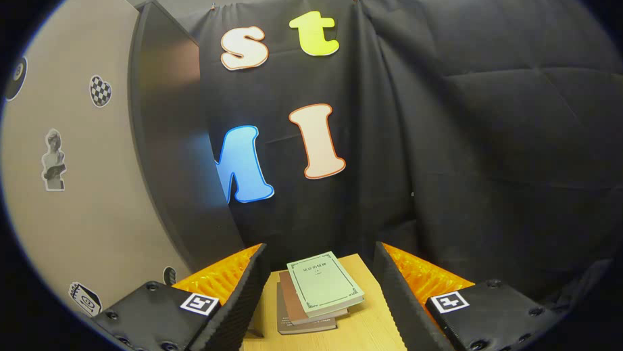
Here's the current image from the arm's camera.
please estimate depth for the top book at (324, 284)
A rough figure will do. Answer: 21 centimeters, roughly.
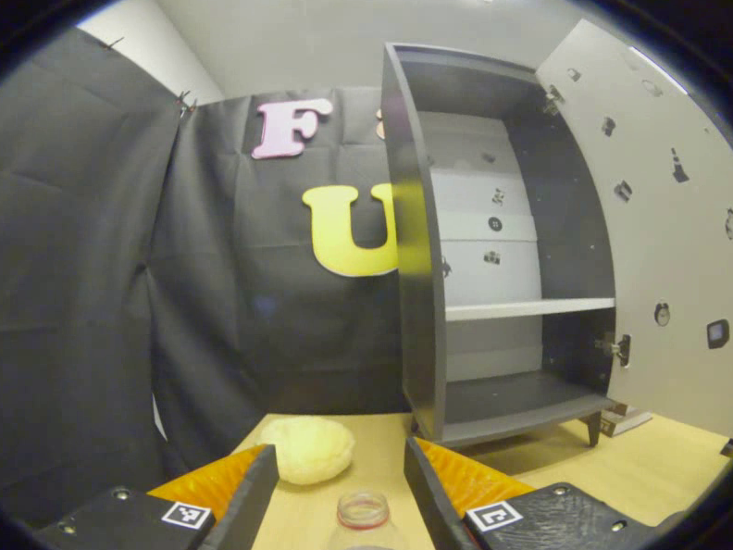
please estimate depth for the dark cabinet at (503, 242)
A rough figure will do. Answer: 71 centimeters, roughly.
